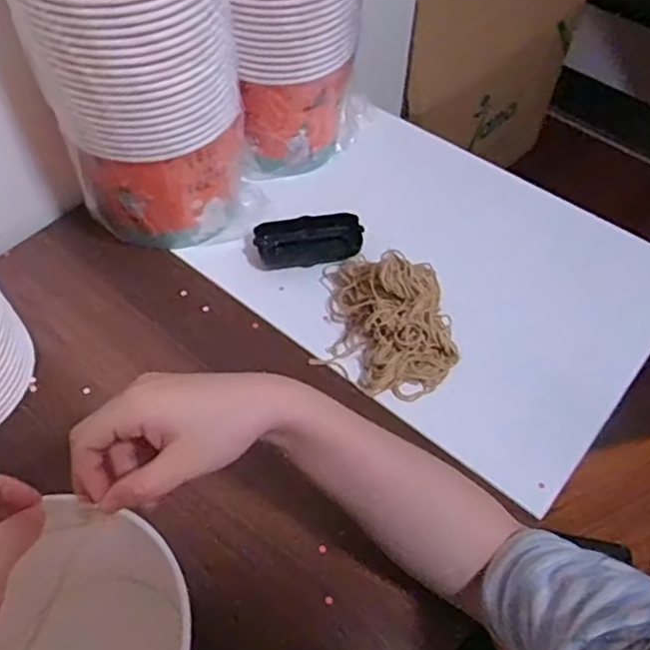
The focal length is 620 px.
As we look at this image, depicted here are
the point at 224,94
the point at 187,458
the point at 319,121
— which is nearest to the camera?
the point at 187,458

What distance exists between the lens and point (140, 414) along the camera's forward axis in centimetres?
32.8

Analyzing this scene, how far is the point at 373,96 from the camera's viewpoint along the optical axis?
3.854 feet

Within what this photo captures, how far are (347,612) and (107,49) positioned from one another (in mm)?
451

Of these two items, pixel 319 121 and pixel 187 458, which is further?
pixel 319 121

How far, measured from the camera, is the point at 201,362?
0.576 meters

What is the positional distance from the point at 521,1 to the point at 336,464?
126.9 centimetres

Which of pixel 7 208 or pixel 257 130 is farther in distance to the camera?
pixel 7 208

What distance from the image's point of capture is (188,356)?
57.7 centimetres

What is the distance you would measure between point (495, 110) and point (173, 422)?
141.9 centimetres

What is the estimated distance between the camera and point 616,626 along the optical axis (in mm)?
312

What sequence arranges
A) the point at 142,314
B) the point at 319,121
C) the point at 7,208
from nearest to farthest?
1. the point at 142,314
2. the point at 319,121
3. the point at 7,208

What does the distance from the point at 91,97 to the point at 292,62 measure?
0.197m

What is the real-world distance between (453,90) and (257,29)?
3.388ft

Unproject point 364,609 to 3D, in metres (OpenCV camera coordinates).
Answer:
(0.029, 0.209, 0.455)

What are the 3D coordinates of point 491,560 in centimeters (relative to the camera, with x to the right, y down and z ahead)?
(10.8, 15.2, 40.0)

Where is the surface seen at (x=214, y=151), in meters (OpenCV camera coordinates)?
(-0.103, -0.162, 0.575)

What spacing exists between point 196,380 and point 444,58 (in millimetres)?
1337

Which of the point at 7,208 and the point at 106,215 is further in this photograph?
the point at 7,208

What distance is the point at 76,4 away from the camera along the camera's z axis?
1.393 ft

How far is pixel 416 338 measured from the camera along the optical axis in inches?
22.07

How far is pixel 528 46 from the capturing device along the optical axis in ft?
4.689

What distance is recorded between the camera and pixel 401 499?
384 mm
